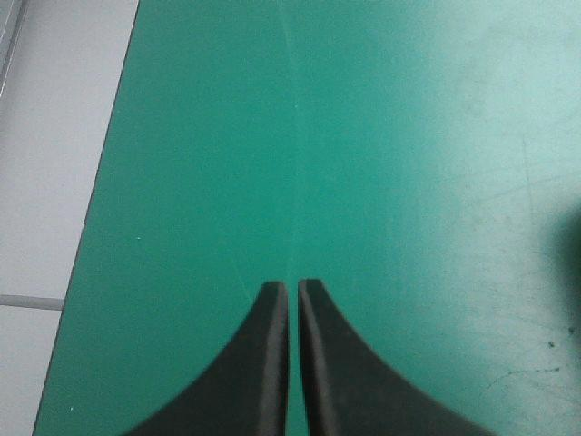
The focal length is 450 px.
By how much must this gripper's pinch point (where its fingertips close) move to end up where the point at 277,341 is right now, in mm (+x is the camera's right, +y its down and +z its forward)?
(-3, -3, -34)

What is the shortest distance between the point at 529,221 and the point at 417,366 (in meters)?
0.111

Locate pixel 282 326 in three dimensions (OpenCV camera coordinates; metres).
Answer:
(-0.001, 0.028, 0.095)

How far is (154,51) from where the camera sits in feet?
1.422

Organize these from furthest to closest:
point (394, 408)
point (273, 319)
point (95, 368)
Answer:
point (95, 368) > point (273, 319) > point (394, 408)

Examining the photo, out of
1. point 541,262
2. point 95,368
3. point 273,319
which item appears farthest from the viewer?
point 95,368

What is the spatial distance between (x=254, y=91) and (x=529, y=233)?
0.756ft

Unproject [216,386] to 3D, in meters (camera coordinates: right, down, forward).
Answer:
(-0.011, 0.030, 0.072)

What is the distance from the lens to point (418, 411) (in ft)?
0.205

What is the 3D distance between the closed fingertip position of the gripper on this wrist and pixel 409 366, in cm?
18.2

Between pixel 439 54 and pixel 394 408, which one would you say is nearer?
pixel 394 408

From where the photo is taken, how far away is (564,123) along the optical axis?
0.284m

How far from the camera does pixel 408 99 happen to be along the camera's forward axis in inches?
12.83

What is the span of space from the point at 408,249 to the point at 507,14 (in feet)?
0.598

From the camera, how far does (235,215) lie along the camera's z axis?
34.4 cm

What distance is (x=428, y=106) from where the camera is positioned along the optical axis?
31.9cm

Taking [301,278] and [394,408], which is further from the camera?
[301,278]

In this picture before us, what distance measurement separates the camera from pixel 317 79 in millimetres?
359

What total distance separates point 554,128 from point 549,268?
0.292 ft

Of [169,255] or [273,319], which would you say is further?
[169,255]

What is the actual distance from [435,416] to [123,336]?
326 millimetres

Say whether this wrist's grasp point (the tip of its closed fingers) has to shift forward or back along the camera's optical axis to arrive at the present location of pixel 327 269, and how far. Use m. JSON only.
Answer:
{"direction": "forward", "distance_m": 0.187}

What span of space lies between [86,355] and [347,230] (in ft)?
0.730

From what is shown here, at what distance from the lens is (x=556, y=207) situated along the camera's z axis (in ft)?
0.887

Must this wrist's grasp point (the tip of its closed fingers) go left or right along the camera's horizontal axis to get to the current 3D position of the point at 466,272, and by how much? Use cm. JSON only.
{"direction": "right", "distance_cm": 10.8}

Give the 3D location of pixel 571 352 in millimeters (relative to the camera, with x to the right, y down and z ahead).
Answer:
(154, 85, 246)

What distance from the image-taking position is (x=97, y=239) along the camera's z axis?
0.382 m
